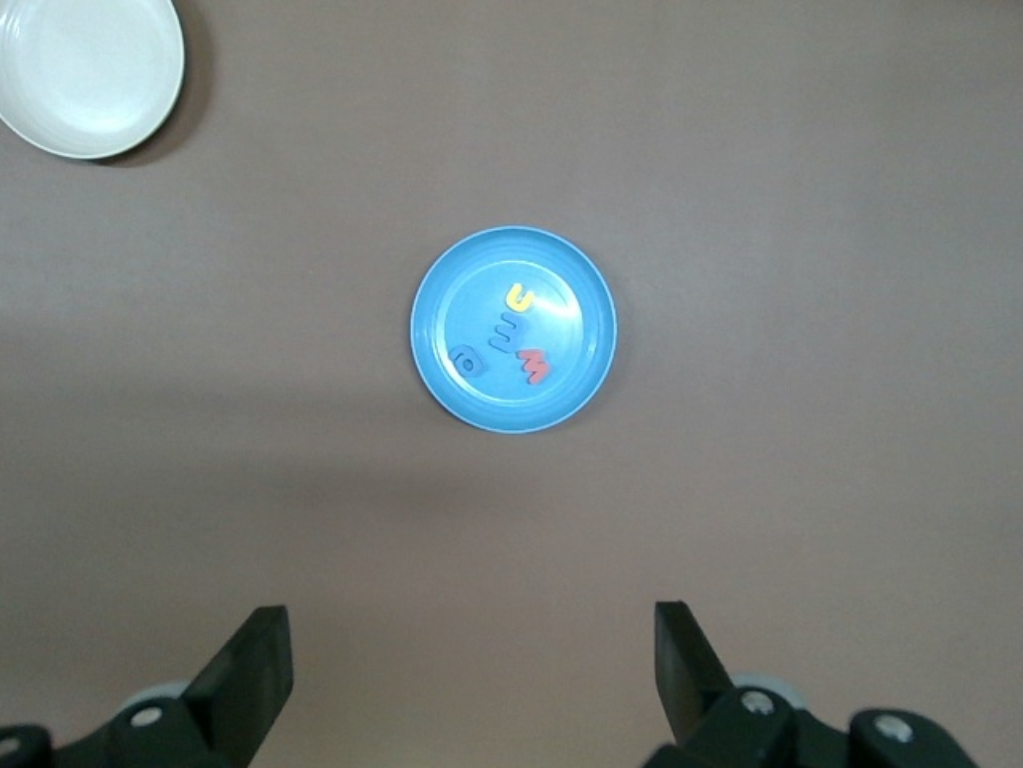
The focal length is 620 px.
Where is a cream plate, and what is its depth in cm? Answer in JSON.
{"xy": [90, 68], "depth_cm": 58.9}
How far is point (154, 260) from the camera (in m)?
0.615
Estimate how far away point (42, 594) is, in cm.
64.9
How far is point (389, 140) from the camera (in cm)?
60.0
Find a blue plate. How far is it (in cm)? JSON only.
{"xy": [513, 311], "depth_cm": 60.8}
